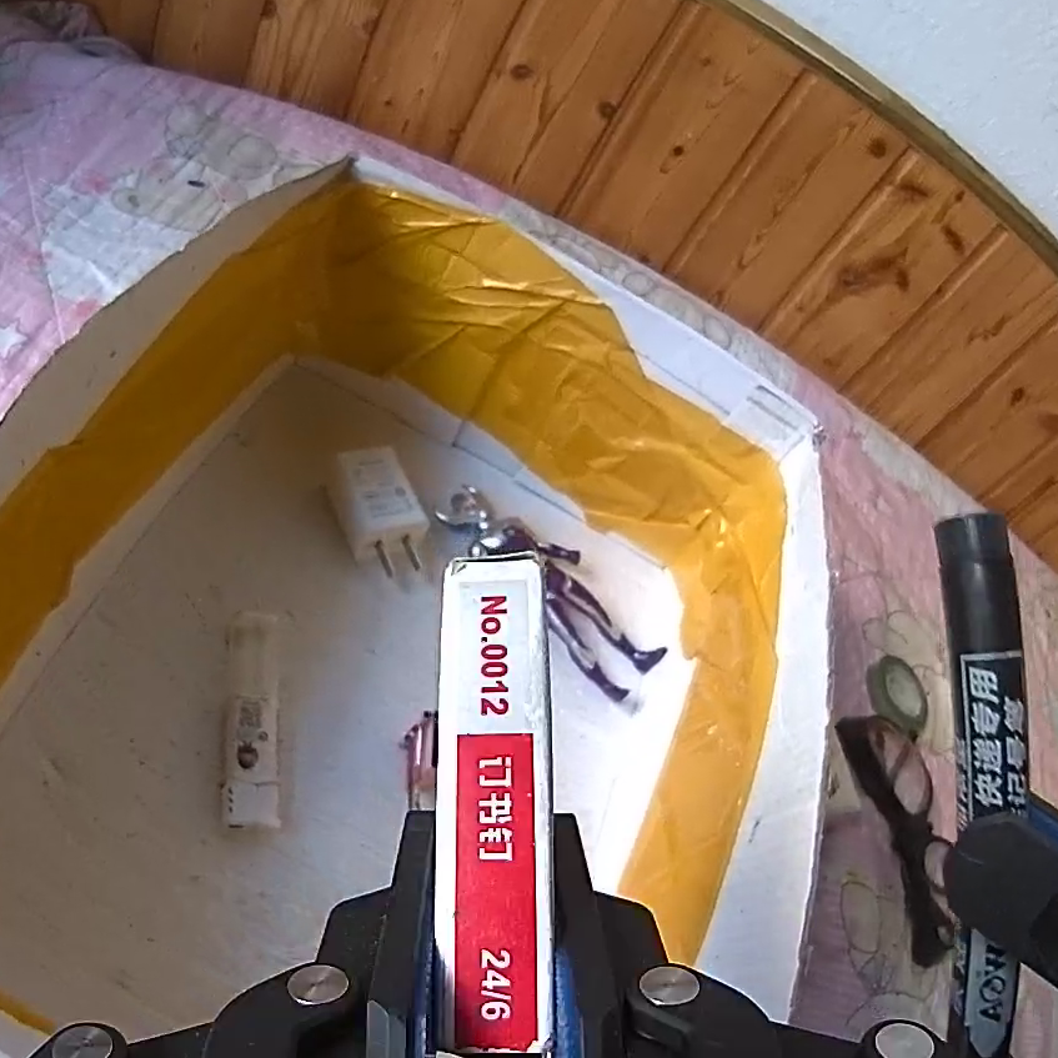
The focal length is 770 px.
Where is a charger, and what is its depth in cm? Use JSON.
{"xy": [380, 510], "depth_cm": 30.6}
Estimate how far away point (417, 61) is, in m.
0.437
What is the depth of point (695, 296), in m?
0.534
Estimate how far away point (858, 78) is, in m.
0.367
